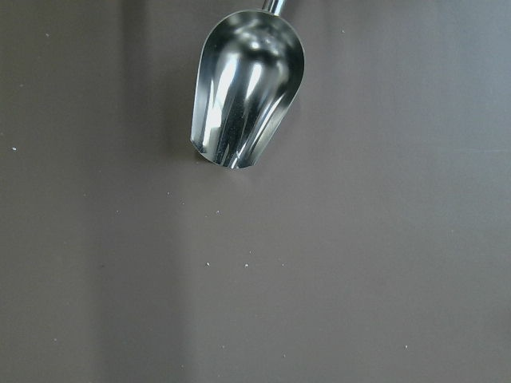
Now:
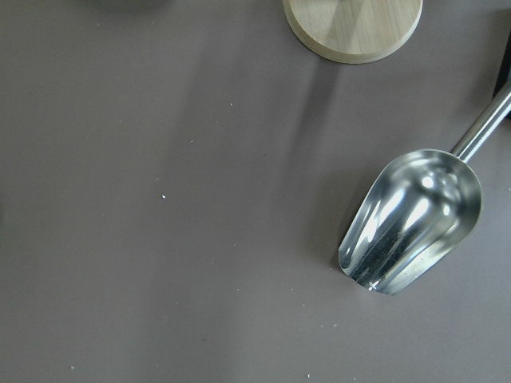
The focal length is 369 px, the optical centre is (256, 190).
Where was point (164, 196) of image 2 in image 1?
[14, 148]
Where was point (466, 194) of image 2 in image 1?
[291, 45]
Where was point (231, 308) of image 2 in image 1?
[117, 229]
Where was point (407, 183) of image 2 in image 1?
[235, 51]
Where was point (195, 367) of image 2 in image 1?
[102, 293]
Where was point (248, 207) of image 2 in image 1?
[100, 130]
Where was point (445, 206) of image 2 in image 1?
[276, 62]
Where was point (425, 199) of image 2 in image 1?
[258, 62]
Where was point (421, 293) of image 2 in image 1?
[288, 155]
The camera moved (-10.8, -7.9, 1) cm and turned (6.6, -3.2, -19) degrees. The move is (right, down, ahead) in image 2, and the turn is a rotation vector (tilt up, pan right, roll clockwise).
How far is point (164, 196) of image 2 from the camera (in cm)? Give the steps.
Match in image 1: (14, 148)
Lens distortion: small
Without the rotation = (14, 148) rotated by (-6.6, 3.2, 19) degrees = (64, 121)
Parallax in x = 64 - 164 = -100 px
Pixels from centre = 64 - 256 = -192 px
Depth = (focal length × move right - pixels from centre × move ahead) / parallax = (369 × (-10.8) - (-192) × 1) / (-100) = (-3985.2 - (-192)) / (-100) = -3793.2 / (-100) = 37.9 cm
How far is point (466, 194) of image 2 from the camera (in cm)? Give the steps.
Match in image 1: (291, 45)
Lens distortion: small
Without the rotation = (291, 45) rotated by (-6.6, 3.2, 19) degrees = (347, 112)
Parallax in x = 347 - 466 = -119 px
Pixels from centre = 347 - 256 = 91 px
Depth = (focal length × move right - pixels from centre × move ahead) / parallax = (369 × (-10.8) - 91 × 1) / (-119) = (-3985.2 - 91) / (-119) = -4076.2 / (-119) = 34.3 cm
